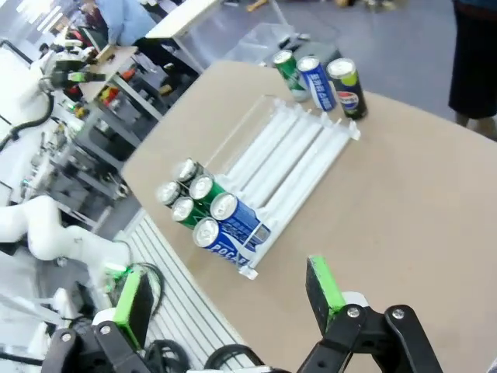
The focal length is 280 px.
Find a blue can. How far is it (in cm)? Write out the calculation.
Location: (238, 221)
Endpoints: (229, 233), (249, 207)
Apparent span = sqrt((249 - 229)^2 + (233 - 207)^2) = 33 px
True span: about 5.8 cm
Distance = focal length * true span / apparent span = 280 * 5.8 / 33 = 49.2 cm
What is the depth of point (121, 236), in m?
1.06
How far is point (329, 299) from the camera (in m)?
0.10
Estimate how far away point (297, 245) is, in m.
0.53
